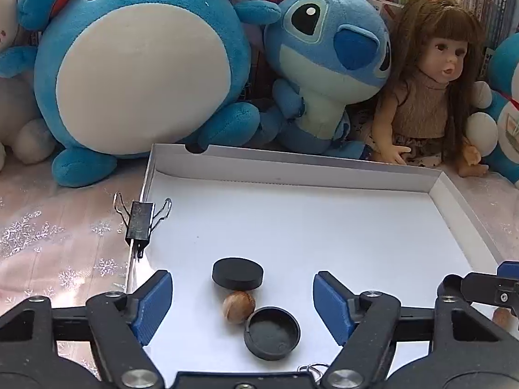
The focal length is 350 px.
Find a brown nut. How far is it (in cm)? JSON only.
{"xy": [240, 304], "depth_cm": 20.0}
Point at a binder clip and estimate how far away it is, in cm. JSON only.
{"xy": [141, 217], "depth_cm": 21.6}
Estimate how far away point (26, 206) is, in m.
0.256
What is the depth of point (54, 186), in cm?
28.2
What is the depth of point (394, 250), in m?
0.278
